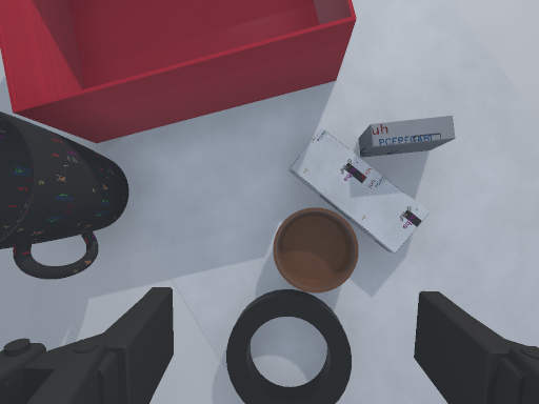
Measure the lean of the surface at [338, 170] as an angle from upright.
90°.

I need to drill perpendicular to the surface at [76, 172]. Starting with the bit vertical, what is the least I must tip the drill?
87°.

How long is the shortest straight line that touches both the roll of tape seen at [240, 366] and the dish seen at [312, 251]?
6 millimetres.

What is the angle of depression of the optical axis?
85°.

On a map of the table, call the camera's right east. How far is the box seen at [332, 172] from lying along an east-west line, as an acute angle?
40°.

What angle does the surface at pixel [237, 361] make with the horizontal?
0°.

